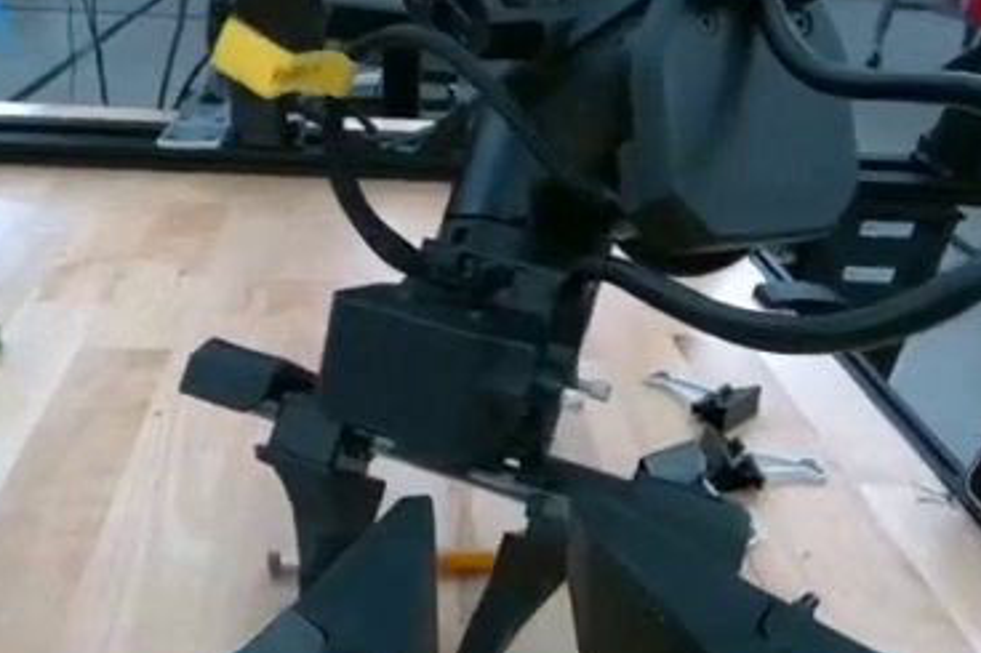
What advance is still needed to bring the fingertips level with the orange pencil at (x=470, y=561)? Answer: around 7.7 in
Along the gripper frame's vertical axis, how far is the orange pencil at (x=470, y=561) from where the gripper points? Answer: down 5.1 in
